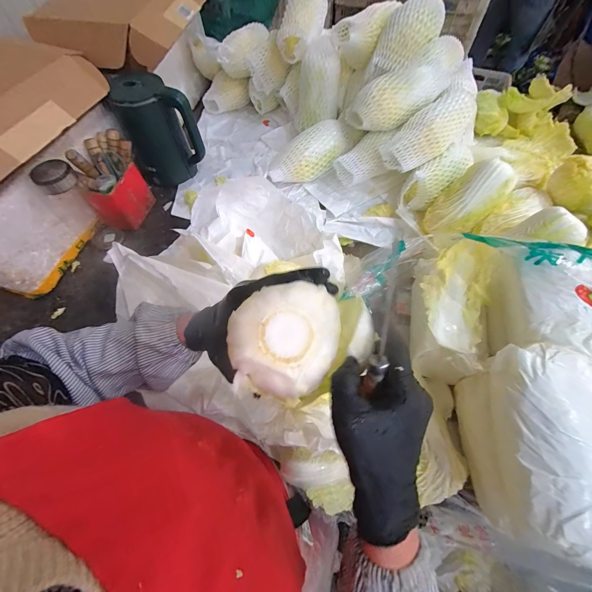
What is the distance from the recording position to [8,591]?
11.9 cm

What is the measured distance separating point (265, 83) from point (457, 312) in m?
0.818

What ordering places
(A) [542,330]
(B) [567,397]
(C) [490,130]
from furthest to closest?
(C) [490,130] → (A) [542,330] → (B) [567,397]

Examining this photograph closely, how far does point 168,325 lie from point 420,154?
64.7cm

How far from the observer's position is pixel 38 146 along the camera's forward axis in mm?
520

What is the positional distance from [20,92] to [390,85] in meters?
0.739

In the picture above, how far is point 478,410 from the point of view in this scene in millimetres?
412

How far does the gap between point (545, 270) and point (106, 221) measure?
2.851 ft

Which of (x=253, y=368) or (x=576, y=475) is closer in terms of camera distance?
(x=253, y=368)

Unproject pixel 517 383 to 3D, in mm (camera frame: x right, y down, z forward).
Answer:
(256, 101, 321)

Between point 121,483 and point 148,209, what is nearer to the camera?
point 121,483

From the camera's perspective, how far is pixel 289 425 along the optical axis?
1.374 ft

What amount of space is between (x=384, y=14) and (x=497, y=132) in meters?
0.463

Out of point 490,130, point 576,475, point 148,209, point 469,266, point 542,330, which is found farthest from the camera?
point 490,130

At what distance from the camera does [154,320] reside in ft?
1.034

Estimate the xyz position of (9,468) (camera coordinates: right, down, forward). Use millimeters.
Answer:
(-166, 100, 160)

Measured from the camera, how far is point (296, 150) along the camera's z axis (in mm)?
718

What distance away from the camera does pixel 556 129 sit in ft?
2.534

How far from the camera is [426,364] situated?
48.7 cm

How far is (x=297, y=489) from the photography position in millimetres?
422

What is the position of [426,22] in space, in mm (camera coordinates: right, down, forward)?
(290, -611, 618)

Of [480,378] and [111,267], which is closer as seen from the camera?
[480,378]

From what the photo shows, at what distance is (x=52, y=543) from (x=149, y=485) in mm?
61
